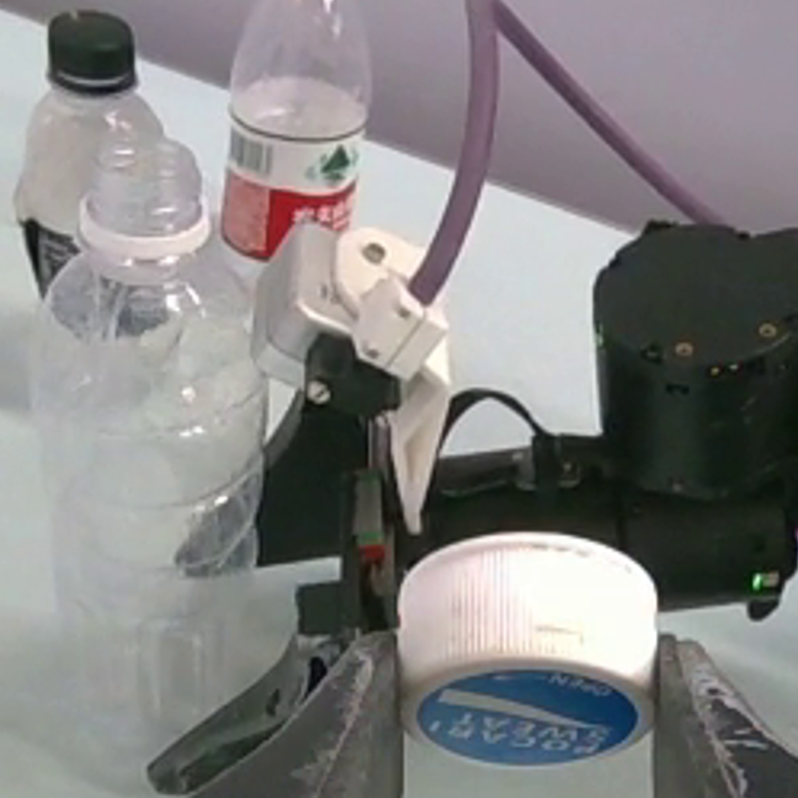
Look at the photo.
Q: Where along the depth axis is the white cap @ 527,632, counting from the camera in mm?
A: 131mm
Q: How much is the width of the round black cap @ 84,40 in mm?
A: 29mm
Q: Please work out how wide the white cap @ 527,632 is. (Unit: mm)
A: 27mm
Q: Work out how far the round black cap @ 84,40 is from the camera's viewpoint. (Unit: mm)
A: 444mm
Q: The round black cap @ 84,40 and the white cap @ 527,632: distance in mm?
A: 398mm
